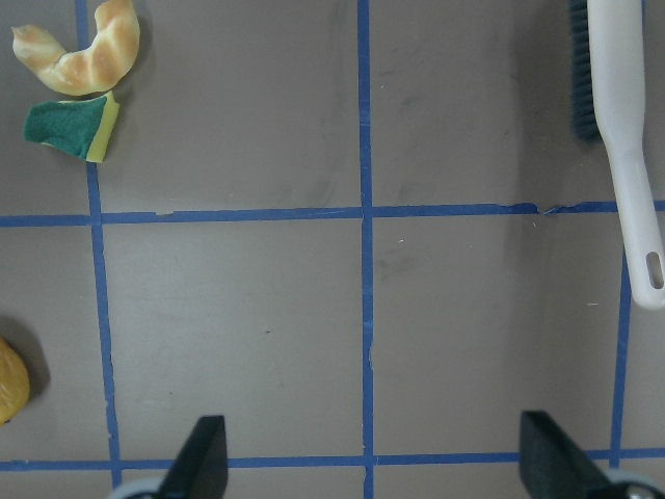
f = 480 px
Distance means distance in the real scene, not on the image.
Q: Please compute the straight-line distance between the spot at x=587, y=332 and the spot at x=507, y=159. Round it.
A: Around 7 in.
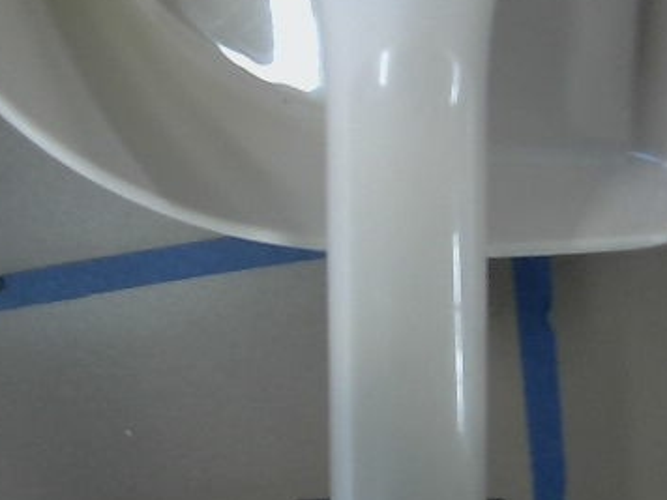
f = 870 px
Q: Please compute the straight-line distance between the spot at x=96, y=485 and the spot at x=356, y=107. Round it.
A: Around 7 in.
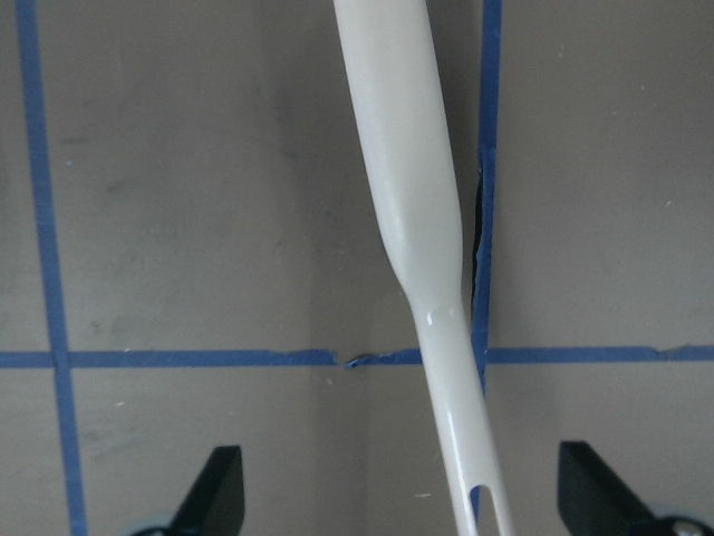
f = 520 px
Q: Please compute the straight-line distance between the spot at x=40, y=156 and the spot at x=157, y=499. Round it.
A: Around 8 in.
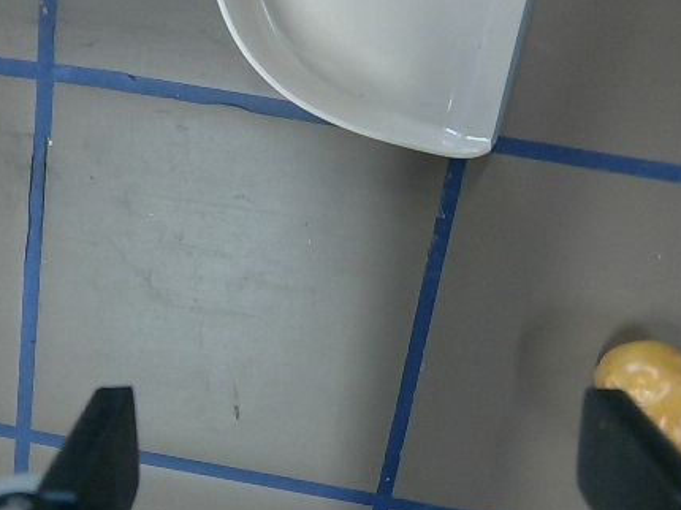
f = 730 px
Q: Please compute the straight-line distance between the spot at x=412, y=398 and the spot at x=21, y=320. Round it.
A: Around 10 in.
